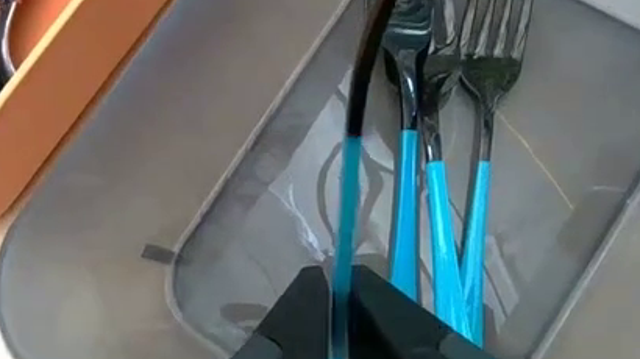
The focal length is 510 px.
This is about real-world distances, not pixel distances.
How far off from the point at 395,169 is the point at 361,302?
99 mm

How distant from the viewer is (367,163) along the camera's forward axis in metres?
0.181

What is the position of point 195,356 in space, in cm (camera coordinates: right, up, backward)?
(-4.4, -6.2, -17.1)

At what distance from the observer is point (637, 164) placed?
18.0 cm

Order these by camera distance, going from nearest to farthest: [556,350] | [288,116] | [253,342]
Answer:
[253,342] < [556,350] < [288,116]

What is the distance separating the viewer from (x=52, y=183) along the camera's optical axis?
0.187 m

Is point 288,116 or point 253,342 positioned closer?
point 253,342

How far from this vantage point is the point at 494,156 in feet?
0.595

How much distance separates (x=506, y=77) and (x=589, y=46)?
0.033 meters

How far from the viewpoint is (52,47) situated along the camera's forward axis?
0.149 m

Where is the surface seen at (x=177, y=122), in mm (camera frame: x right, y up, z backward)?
(-55, 21, -191)

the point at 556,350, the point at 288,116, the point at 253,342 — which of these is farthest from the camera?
the point at 288,116

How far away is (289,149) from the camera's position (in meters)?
0.186

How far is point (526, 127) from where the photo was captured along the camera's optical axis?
18.4 centimetres

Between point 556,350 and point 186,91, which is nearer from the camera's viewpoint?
point 556,350

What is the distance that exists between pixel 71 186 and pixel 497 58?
0.162 m

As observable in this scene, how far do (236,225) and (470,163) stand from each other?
84mm

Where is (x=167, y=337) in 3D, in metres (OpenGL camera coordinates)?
(-0.054, -0.056, -0.173)

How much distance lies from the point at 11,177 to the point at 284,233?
0.321ft

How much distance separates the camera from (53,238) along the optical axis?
18.2 centimetres

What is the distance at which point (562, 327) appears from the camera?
0.552 ft

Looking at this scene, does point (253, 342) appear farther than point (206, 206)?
No

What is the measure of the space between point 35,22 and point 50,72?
0.191ft
